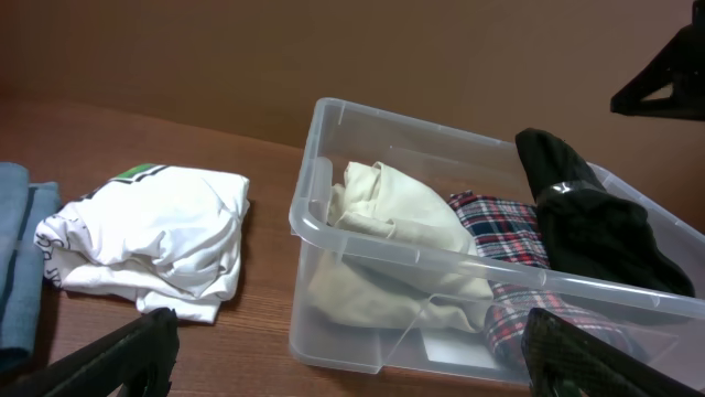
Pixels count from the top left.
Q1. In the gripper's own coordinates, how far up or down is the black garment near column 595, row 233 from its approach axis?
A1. Down 101 mm

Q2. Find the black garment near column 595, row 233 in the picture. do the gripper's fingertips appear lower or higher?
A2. Lower

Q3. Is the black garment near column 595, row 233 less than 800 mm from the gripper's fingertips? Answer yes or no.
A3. Yes

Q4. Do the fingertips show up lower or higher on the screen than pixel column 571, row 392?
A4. Higher

